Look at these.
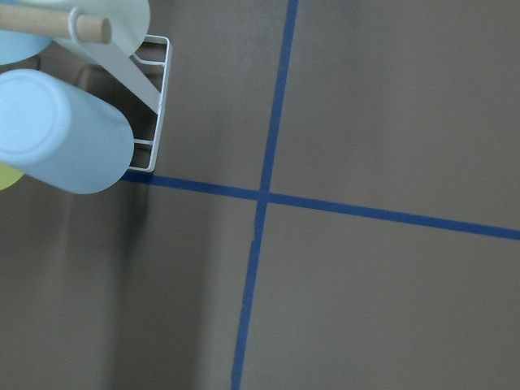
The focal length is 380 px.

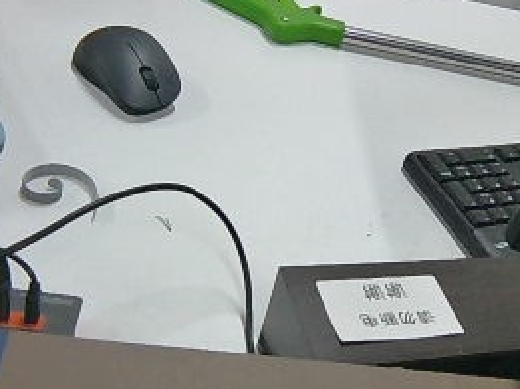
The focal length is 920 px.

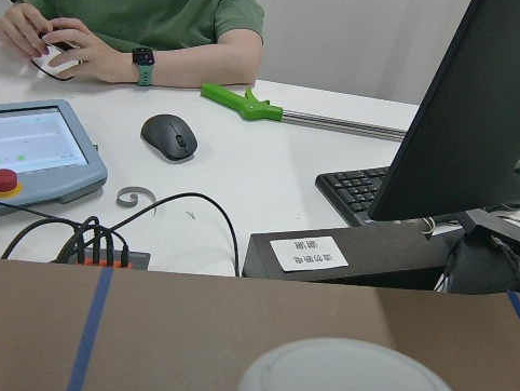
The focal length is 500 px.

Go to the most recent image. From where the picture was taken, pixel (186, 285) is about 44.4cm away.
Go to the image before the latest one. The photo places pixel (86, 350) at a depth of 42.5cm.
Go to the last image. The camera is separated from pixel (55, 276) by 42.7cm.
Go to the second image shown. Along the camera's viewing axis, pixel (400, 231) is 70.4cm out.
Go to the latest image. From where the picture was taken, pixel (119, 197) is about 68.2cm away.
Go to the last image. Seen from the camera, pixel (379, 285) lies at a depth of 56.7cm.
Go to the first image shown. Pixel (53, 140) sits 21.0cm from the camera.
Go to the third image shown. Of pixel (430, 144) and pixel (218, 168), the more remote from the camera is pixel (218, 168).
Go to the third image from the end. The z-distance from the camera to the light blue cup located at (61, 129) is 21.1cm.
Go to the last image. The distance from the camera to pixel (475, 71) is 41.5cm.
